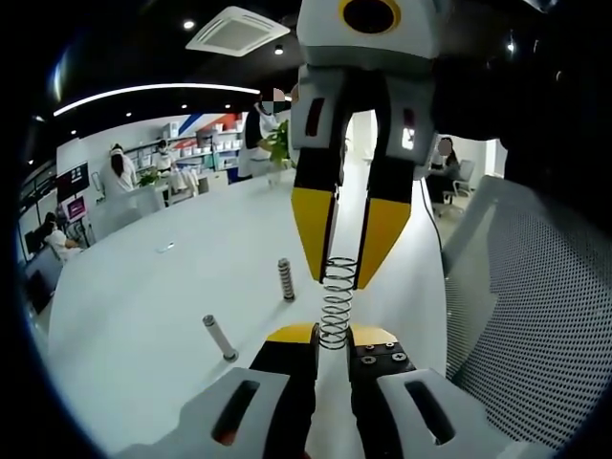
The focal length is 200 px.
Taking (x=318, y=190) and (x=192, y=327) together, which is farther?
(x=192, y=327)

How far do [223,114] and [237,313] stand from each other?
4973 millimetres

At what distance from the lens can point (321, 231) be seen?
9.9 cm

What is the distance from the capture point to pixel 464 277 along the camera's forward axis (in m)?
0.23

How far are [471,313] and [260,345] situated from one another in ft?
0.80

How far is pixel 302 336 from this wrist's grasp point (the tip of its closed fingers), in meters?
0.03

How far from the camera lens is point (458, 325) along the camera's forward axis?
0.599 ft

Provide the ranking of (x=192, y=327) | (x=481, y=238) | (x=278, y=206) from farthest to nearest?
(x=278, y=206), (x=481, y=238), (x=192, y=327)

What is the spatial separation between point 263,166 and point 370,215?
1.48 metres

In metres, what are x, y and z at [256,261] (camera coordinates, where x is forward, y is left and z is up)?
(0.349, 0.116, -0.047)

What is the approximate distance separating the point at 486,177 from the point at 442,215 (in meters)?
2.61

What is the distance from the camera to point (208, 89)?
2.99 m

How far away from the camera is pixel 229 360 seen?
0.16 meters

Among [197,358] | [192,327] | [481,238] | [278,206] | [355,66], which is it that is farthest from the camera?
[278,206]

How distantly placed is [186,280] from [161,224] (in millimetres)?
508

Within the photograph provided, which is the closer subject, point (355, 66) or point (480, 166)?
point (355, 66)

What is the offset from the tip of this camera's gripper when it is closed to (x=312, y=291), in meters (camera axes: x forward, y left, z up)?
(0.156, 0.016, -0.018)

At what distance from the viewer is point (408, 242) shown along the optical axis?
1.294 feet

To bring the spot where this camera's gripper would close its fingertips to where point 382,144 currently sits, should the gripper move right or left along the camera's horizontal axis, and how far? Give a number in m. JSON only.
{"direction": "right", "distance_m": 0.028}

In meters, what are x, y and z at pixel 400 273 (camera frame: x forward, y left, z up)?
(0.297, -0.125, -0.061)

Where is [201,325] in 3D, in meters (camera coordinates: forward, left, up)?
(0.201, 0.150, -0.113)

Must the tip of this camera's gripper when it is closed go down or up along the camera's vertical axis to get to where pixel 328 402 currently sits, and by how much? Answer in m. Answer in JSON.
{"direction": "down", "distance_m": 0.082}

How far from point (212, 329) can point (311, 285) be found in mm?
161

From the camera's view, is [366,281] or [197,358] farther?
[197,358]

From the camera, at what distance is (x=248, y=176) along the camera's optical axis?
1.50m

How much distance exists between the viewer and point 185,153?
301.2cm

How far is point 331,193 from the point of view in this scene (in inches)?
3.79
